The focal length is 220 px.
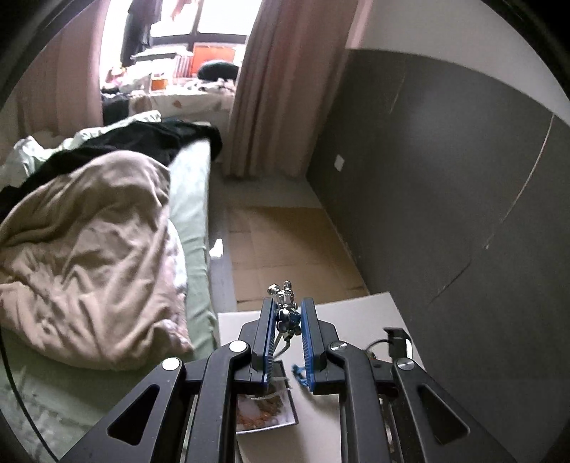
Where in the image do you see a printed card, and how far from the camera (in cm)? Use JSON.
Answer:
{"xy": [267, 409], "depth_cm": 29.2}

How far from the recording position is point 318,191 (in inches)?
64.25

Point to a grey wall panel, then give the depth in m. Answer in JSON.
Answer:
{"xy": [445, 185], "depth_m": 0.647}

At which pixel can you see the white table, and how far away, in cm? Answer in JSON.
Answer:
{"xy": [359, 310], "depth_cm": 48.9}

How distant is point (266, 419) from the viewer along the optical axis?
280 millimetres

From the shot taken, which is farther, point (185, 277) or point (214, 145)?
point (214, 145)

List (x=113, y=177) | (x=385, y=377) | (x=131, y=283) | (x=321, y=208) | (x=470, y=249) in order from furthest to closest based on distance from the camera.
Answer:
(x=321, y=208), (x=470, y=249), (x=113, y=177), (x=131, y=283), (x=385, y=377)

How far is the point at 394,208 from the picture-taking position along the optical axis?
3.042ft

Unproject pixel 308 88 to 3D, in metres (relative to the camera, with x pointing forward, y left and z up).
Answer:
(1.177, -0.145, 1.059)

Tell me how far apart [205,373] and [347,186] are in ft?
4.415

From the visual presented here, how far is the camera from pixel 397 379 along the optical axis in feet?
0.187

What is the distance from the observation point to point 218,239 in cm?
114.5

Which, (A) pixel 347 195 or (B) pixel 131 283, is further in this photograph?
(A) pixel 347 195

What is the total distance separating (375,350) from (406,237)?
618 millimetres

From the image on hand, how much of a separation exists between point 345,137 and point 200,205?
103.8 centimetres

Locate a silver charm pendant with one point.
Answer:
(283,292)

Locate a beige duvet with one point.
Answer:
(89, 256)

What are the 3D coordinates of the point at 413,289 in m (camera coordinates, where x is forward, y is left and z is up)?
(0.823, -0.550, -0.182)

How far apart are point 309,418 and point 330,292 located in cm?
78.7

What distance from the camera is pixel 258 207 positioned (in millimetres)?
1414

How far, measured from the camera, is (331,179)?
1439 mm

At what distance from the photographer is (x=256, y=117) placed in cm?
126.4
